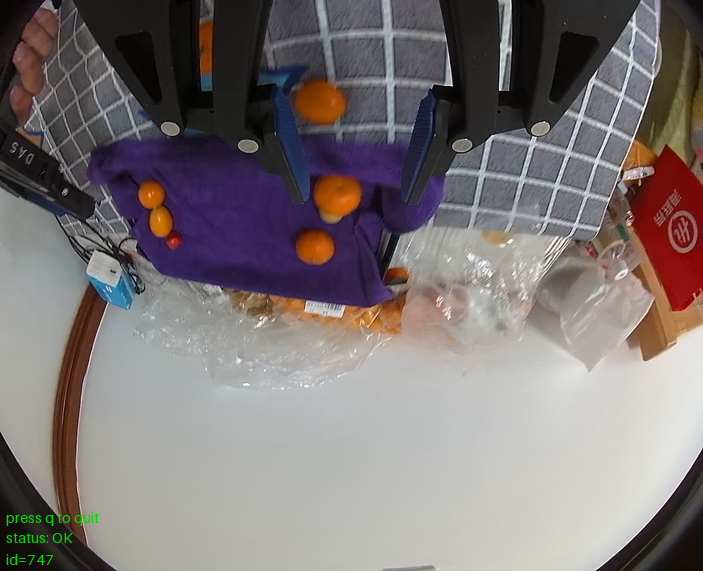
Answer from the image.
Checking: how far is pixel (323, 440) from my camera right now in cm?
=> 37.0cm
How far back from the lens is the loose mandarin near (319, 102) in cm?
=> 16.0cm
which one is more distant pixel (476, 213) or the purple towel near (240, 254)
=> the purple towel near (240, 254)
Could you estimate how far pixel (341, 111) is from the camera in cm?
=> 16.9cm
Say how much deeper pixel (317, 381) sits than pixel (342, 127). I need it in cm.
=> 16.7cm
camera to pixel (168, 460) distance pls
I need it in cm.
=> 31.6cm
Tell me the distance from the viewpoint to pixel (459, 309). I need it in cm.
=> 31.4cm
